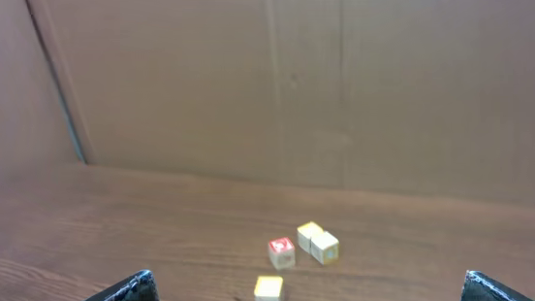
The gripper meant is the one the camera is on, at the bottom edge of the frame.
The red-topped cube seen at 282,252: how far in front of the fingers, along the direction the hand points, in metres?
0.285 metres.
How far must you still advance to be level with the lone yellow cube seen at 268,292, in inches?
8.1 inches.
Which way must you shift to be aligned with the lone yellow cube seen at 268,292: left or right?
Left.
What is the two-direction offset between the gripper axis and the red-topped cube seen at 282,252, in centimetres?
Left by 3.7 centimetres and down by 21.6 centimetres.
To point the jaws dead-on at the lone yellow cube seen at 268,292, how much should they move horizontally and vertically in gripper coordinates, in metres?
Left by 0.046 metres and down by 0.210 metres.
